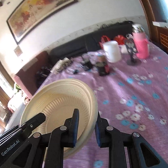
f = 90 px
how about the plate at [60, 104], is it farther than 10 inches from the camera no
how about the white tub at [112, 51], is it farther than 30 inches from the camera no
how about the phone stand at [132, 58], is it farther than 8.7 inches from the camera yes
